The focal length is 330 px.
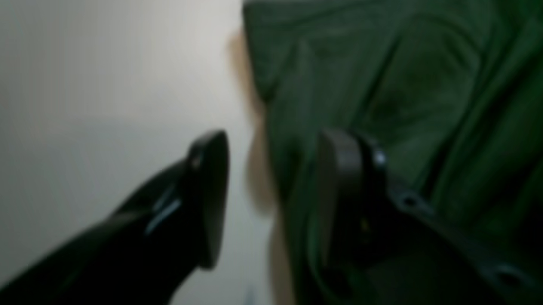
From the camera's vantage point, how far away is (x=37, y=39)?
0.695ft

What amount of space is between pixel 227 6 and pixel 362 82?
101 mm

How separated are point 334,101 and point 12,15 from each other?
212 millimetres

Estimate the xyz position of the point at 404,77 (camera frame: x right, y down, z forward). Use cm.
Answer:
(7.5, -4.2, 18.4)

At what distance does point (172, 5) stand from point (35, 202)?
0.143 m

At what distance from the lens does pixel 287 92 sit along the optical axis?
18.3cm

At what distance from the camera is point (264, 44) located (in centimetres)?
19.7

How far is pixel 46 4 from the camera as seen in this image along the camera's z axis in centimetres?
22.0

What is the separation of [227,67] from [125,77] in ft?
0.202

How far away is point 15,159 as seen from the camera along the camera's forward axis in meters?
0.188

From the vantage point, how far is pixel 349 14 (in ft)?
0.664

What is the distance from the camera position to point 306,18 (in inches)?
7.92

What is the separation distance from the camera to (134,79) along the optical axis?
202 millimetres

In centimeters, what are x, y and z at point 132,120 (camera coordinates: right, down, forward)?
(-8.1, -1.8, 19.4)

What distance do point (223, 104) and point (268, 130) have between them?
0.121 feet

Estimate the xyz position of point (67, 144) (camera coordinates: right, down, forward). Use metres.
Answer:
(-0.117, -0.004, 0.190)

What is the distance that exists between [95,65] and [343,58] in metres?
0.149

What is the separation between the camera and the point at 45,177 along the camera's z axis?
18.4 cm
